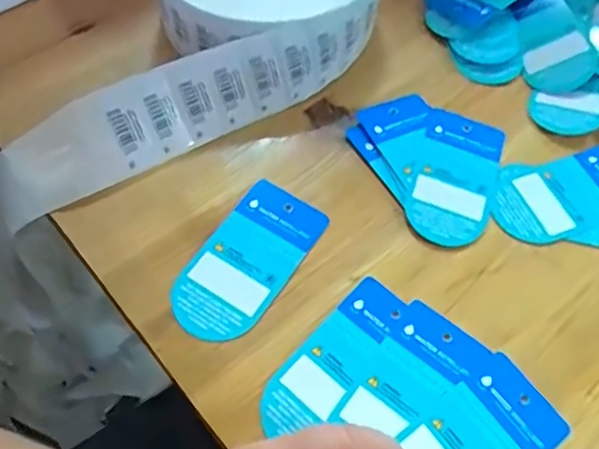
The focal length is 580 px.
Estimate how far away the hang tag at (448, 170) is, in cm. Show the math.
Opposite edges: (470, 119), (439, 246)
Actual size ≈ 7.5 cm
Size in the image = √((470 - 439)² + (246 - 119)²) = 131 px
Depth = focal length × actual size / size in the image = 580 × 7.5 / 131 = 33.2 cm
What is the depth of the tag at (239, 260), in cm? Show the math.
Opposite edges: (294, 196), (190, 334)
Actual size ≈ 9.1 cm
Size in the image = √((294 - 190)² + (334 - 196)²) = 173 px
Depth = focal length × actual size / size in the image = 580 × 9.1 / 173 = 30.5 cm
